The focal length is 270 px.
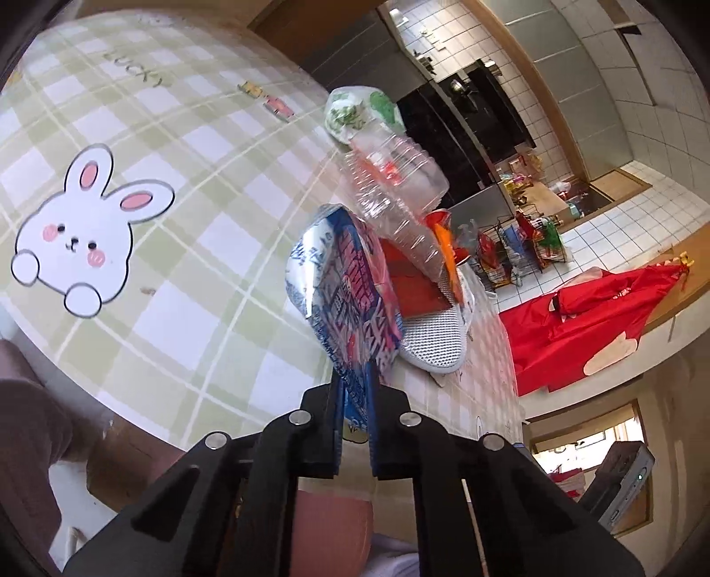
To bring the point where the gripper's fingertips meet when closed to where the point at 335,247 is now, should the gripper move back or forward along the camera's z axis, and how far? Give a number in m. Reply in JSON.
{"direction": "back", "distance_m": 0.027}

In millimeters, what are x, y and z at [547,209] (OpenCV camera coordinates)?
(1457, -640, 1595)

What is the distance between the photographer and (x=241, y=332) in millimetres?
134

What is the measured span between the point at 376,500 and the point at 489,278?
1.703m

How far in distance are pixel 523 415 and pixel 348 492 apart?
1.416 metres

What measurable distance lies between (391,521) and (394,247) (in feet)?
0.702

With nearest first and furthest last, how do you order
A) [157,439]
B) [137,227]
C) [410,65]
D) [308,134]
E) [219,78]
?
[157,439] → [137,227] → [219,78] → [308,134] → [410,65]

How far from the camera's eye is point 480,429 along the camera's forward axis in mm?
341

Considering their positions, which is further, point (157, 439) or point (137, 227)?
point (137, 227)

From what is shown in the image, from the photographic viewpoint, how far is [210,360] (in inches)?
4.51

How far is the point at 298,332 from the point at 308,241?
0.083m

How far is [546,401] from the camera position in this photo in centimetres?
100.7

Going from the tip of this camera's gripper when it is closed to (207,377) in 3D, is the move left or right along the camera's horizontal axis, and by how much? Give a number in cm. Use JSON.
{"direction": "left", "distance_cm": 6.7}

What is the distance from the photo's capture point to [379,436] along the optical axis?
2.97 inches

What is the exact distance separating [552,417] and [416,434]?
14.321 ft

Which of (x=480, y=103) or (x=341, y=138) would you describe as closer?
(x=341, y=138)

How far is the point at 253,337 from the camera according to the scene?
139 millimetres

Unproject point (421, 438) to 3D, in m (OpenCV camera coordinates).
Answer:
(0.020, 0.042, 0.071)

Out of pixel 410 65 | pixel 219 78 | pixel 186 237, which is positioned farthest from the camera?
pixel 410 65

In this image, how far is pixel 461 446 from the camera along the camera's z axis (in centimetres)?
7.1

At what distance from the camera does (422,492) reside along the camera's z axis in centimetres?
5.0

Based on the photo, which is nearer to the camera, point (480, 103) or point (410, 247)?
point (410, 247)

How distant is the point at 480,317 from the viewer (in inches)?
22.49

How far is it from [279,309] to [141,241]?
90mm

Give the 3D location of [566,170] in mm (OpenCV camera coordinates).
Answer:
(2099, -1226, 1867)

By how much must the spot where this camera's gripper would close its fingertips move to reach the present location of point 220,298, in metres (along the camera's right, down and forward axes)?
(-0.069, -0.033, 0.001)

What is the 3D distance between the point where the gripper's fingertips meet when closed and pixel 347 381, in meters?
0.025
